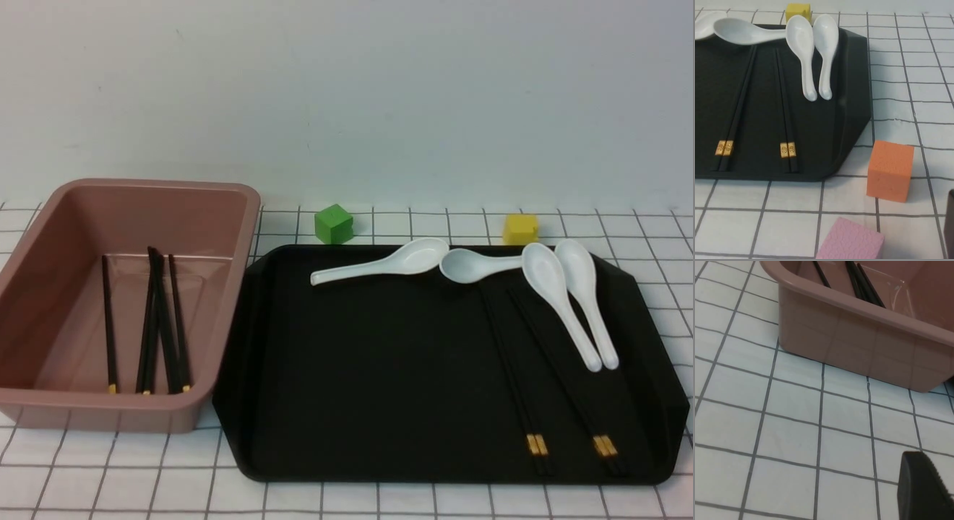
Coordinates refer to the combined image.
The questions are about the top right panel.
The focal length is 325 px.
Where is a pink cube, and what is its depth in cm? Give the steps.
Position in the image: (850, 240)
Opposite edges: (825, 238), (884, 238)
Size in pixels = 884 - 825 = 59 px
Physical size ≈ 3.8 cm
Distance = focal length · physical size / size in pixels = 325 · 3.8 / 59 = 20.9 cm
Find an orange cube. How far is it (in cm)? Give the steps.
Position in the image: (890, 170)
Opposite edges: (885, 199), (894, 143)
Size in pixels = √((894 - 885)² + (199 - 143)²) = 57 px
Physical size ≈ 4.6 cm
Distance = focal length · physical size / size in pixels = 325 · 4.6 / 57 = 26.2 cm
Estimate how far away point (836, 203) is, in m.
0.264
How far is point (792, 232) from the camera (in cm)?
24.6
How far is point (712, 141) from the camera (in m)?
0.312
